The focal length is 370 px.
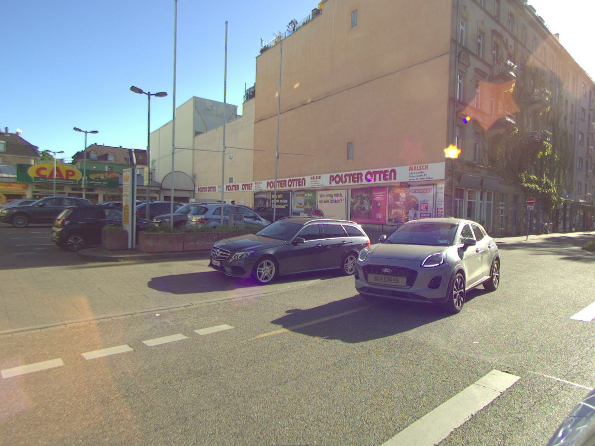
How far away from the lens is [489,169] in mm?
26409

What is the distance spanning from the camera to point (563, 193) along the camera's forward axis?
125ft

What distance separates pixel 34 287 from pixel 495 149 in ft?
94.3

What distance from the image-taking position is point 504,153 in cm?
2788

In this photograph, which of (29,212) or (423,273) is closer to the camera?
(423,273)

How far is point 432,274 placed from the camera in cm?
582

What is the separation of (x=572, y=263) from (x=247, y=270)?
1108 centimetres

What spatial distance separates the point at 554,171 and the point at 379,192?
21.5 m

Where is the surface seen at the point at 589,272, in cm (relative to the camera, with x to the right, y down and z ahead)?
(807, 132, 1028)

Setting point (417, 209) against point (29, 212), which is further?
point (417, 209)

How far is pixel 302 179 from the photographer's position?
34427mm

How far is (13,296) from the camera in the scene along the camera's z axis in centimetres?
644

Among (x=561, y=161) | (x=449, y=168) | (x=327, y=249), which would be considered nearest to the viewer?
(x=327, y=249)

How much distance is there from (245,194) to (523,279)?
37.5m

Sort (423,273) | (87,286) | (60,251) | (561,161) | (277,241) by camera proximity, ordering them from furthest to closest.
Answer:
1. (561,161)
2. (60,251)
3. (277,241)
4. (87,286)
5. (423,273)

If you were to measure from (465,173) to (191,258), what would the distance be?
18.9 metres

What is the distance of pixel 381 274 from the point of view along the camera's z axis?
20.5 feet

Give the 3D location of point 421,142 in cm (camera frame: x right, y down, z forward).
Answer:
(796, -500, 2381)

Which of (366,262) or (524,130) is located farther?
(524,130)

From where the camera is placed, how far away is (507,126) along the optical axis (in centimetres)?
2535

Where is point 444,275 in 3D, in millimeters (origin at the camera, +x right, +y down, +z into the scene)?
(2282, 784, 5763)

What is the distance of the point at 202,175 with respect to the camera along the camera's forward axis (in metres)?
56.2

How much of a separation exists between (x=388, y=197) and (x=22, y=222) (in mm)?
21736
